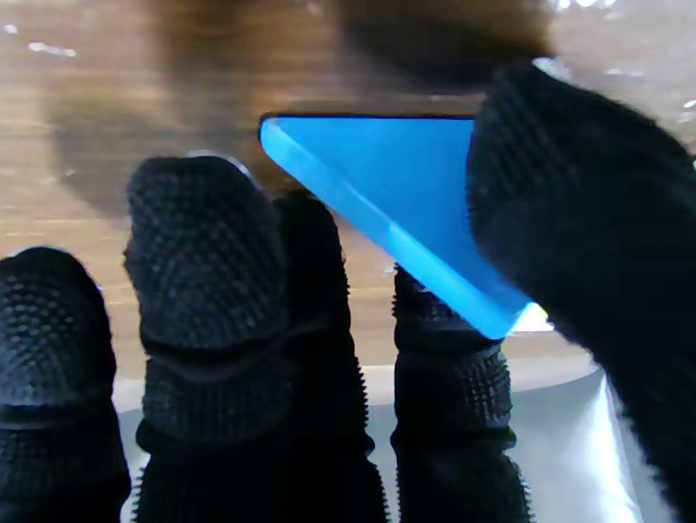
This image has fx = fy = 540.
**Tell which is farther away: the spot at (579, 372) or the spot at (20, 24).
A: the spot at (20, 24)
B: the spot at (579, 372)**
B

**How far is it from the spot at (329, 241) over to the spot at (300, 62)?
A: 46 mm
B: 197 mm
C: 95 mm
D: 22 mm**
A

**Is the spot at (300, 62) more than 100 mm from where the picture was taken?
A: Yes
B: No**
B

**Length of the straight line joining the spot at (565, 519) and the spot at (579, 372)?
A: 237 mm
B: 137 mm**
B

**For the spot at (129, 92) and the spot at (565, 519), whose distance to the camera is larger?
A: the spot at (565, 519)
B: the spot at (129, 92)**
A

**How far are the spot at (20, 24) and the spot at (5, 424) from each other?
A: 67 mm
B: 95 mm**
A

